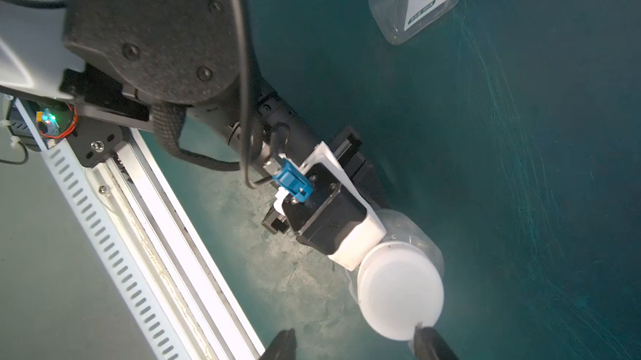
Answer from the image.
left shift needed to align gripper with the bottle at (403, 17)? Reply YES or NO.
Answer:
NO.
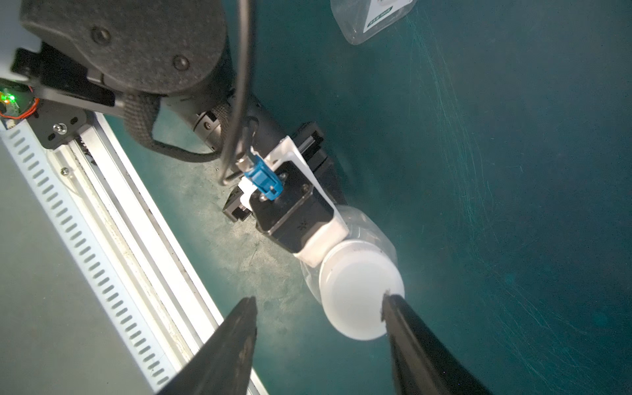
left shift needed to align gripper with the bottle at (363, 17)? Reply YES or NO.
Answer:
NO.
